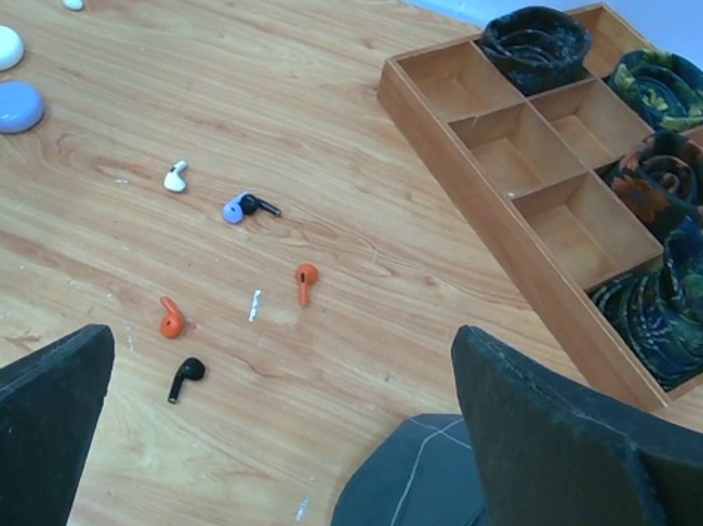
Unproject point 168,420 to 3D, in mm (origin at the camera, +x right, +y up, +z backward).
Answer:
(-119, -102, -364)

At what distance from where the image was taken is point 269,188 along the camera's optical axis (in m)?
0.476

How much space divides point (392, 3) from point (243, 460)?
1.662 feet

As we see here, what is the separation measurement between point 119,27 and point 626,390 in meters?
0.545

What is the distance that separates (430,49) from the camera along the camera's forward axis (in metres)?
0.526

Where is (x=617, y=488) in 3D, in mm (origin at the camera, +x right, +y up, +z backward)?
(34, -29, -76)

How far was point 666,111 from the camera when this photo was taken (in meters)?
0.541

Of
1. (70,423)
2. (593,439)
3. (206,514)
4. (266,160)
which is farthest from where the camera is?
(266,160)

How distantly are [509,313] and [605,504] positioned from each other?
38.0 centimetres

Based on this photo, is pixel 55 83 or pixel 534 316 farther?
pixel 55 83

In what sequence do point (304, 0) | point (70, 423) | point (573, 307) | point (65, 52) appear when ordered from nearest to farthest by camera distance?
point (70, 423), point (573, 307), point (65, 52), point (304, 0)

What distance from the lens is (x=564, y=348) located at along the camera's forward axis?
0.439 metres

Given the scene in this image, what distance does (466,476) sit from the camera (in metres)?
0.316

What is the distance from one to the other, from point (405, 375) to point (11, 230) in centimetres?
31.3

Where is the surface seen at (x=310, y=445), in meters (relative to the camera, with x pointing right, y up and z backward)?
(-0.027, -0.118, -0.371)

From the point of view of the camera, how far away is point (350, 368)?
0.404 meters

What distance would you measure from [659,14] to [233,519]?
2.033ft

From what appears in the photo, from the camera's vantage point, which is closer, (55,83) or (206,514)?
(206,514)

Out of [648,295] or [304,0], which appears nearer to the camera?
[648,295]

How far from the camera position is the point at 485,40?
0.528 m

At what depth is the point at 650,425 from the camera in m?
0.089

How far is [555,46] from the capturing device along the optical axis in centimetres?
54.6

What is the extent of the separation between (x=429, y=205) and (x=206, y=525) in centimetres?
30.0
